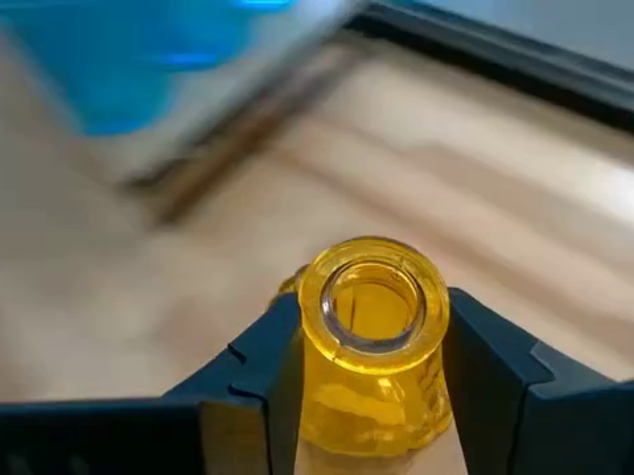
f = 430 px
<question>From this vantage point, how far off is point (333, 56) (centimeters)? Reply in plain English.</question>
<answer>The range from the camera to point (333, 56) is 33.1 centimeters.</answer>
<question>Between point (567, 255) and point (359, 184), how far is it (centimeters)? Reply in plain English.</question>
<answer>Taking depth into account, point (359, 184) and point (567, 255) are 12.2 centimeters apart.</answer>
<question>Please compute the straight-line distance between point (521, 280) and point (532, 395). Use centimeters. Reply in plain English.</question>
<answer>Point (532, 395) lies at a distance from point (521, 280) of about 17.8 centimeters.</answer>
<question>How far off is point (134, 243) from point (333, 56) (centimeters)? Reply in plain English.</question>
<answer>The actual distance between point (333, 56) and point (134, 243) is close to 20.2 centimeters.</answer>
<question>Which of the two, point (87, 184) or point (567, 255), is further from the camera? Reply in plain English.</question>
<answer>Comparing point (567, 255) and point (87, 184), the more distant object is point (87, 184).</answer>
